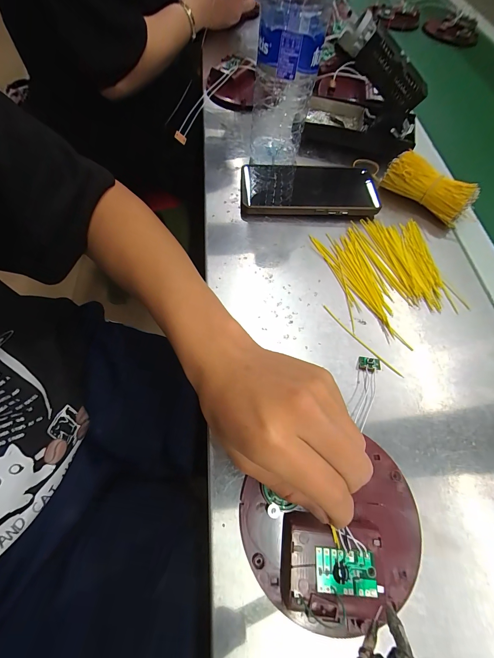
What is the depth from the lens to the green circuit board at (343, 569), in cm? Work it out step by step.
Edge pixels: (315, 572), (376, 572)
Actual size across the line of sight ≈ 3.6 cm
Size in pixels = 376 − 315 = 61 px
Focal length ≈ 280 px
Distance = focal length × actual size / size in pixels = 280 × 3.6 / 61 = 16.5 cm
